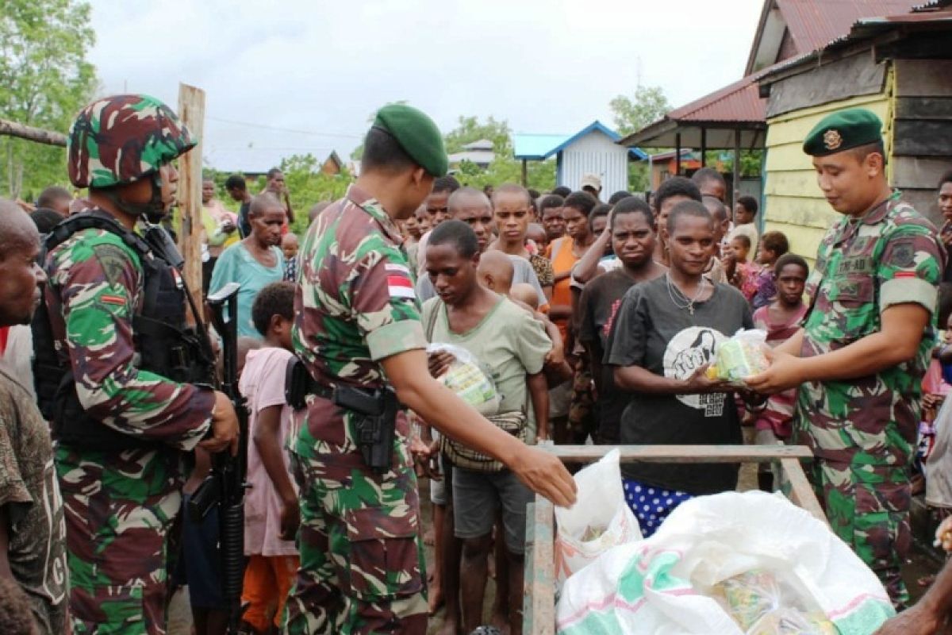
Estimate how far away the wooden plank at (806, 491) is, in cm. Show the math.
Edge pixels: (795, 458), (827, 524)
Physical size ≈ 22.8 cm
Apparent size = √((827 - 795)² + (524 - 458)²) = 73 px
Focal length ≈ 950 px
Depth = focal length · physical size / apparent size = 950 · 22.8 / 73 = 296.7 cm
